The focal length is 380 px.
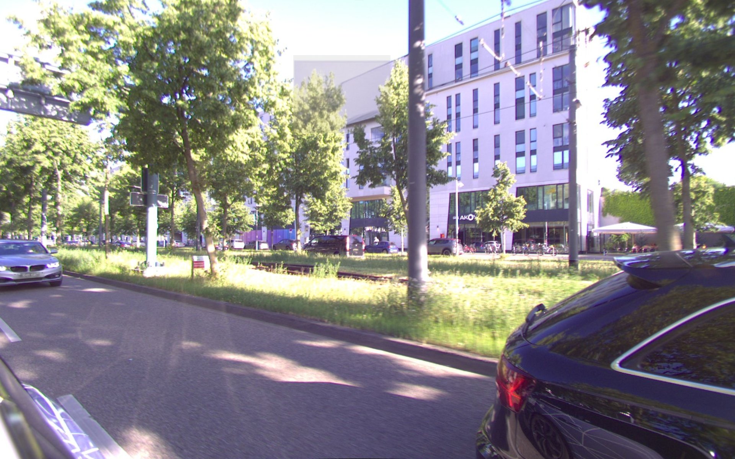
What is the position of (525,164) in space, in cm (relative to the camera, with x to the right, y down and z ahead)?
(1720, -650, 4014)

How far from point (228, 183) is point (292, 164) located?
688 centimetres

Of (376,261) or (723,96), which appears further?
(376,261)

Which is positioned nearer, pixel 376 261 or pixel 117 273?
pixel 117 273

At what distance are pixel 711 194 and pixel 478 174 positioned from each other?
24.0 m

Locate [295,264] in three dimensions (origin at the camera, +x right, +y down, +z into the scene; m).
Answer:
(-3.69, 1.98, 21.22)

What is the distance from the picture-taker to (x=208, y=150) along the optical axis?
11985 mm

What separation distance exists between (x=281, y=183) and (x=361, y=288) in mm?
17847

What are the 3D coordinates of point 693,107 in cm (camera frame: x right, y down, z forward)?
(346, -122, 398)

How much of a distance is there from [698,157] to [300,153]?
21.6m

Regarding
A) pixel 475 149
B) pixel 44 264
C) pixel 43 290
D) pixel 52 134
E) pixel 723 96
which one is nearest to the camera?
pixel 723 96

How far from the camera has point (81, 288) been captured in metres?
11.8

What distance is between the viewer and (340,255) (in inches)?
829

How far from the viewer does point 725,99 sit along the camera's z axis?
12.4 feet

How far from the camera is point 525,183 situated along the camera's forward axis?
131ft

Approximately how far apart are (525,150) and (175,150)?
123ft

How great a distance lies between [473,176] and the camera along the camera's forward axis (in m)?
44.2

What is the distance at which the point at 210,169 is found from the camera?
29.0m

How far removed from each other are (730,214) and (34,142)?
5826 cm

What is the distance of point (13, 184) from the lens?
32.3 m

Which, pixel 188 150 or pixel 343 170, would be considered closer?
pixel 188 150

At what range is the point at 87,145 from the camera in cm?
2383

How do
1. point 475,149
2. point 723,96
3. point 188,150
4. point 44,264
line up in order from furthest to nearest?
1. point 475,149
2. point 44,264
3. point 188,150
4. point 723,96
